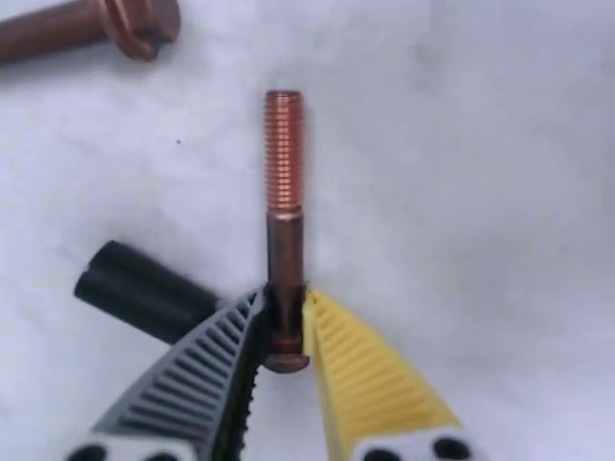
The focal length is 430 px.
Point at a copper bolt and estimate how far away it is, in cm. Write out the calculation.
Position in the image: (284, 192)
Edges: (285, 90), (286, 372)
Apparent size = √((286 − 285)² + (372 − 90)²) = 282 px
Real size ≈ 7.6 cm
Distance from the camera = focal length × real size / apparent size = 430 × 7.6 / 282 = 11.6 cm
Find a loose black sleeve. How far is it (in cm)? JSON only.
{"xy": [144, 293], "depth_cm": 11.5}
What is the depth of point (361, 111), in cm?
10.8
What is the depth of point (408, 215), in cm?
11.8
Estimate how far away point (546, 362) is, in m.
0.13
